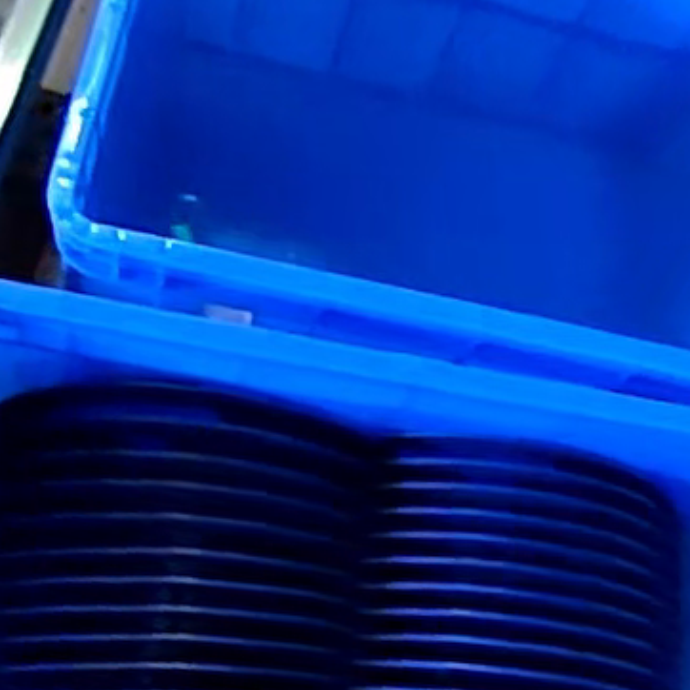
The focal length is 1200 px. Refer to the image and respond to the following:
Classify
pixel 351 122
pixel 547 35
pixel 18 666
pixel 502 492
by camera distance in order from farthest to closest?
pixel 351 122
pixel 547 35
pixel 502 492
pixel 18 666

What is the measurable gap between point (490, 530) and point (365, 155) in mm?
682

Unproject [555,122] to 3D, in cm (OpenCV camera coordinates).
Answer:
(22.7, -23.9, 130.2)

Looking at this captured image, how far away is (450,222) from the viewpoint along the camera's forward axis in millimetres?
1424

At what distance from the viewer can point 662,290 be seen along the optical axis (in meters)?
1.415

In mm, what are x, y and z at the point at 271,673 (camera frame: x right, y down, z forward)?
(-45, 200, 726)

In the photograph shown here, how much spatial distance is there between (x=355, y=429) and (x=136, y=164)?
717 millimetres

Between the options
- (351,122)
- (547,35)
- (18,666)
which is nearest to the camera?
(18,666)

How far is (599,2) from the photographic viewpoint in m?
1.168

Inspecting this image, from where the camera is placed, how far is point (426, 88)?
1.296 metres

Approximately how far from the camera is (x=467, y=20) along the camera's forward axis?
121.6 centimetres

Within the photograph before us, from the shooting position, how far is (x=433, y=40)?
48.99 inches

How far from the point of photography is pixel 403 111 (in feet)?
4.346

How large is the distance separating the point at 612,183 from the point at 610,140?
0.058 meters

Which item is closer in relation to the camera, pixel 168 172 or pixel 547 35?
pixel 547 35

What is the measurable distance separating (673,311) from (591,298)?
96 millimetres

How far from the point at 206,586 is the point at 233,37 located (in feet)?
2.385

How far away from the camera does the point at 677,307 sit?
1419 millimetres

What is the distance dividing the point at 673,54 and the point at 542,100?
0.470ft

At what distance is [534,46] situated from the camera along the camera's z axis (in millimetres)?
1229

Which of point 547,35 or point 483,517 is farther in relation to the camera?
point 547,35

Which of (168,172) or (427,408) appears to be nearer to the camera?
(427,408)

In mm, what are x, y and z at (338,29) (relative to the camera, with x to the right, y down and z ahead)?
(-7, -327, 1255)
